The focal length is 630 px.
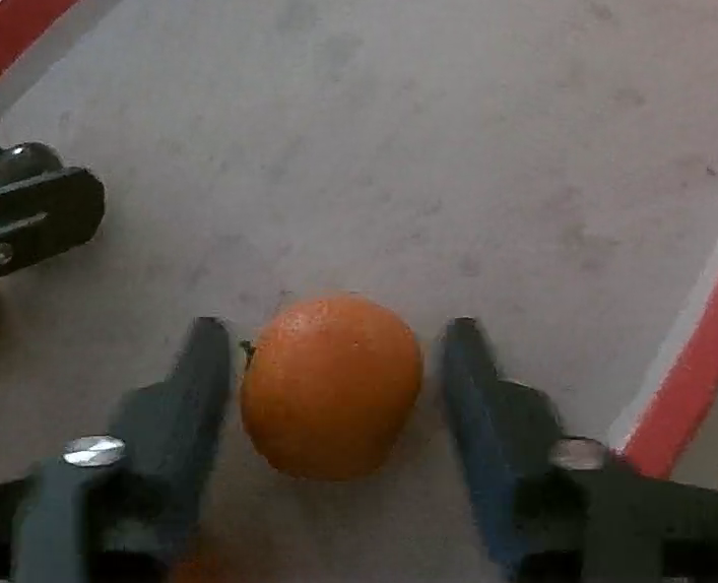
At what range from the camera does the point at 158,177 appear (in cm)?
15.2

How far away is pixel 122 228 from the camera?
0.149 m

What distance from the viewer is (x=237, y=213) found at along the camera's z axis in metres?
0.147

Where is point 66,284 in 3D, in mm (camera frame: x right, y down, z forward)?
(-73, 1, 146)

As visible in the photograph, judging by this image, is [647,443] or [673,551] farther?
[647,443]

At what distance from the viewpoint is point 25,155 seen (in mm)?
141

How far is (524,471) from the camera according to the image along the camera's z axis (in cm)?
7.7

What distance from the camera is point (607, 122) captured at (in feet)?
0.470

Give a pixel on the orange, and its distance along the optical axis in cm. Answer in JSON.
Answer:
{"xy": [331, 388], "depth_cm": 9.7}

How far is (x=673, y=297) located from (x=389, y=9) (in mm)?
107

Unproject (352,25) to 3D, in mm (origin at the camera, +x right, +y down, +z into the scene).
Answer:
(-1, -72, 161)

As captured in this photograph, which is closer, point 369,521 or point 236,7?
point 369,521

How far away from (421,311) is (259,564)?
0.065 m

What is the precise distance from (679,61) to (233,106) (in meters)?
0.123

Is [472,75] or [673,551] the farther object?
[472,75]

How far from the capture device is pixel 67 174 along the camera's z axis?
0.128 m

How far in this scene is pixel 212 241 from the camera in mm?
145

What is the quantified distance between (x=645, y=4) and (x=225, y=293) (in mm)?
140
